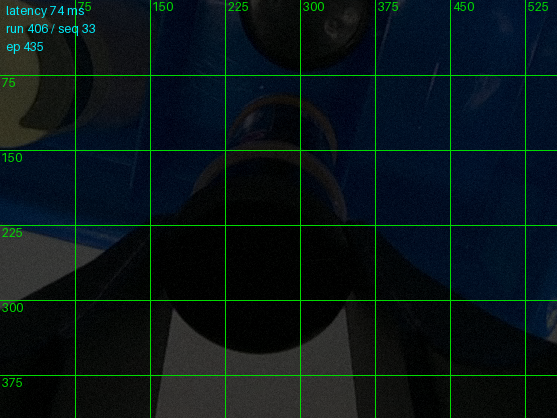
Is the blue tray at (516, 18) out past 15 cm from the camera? yes
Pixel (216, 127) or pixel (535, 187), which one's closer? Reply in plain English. Pixel (535, 187), it seems.
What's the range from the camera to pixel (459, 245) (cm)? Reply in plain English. It's roughly 29.9 cm from the lens.
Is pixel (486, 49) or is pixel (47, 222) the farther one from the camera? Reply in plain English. Pixel (486, 49) sits farther back.
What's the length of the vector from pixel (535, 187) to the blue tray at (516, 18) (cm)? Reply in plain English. I get 8.4 cm.
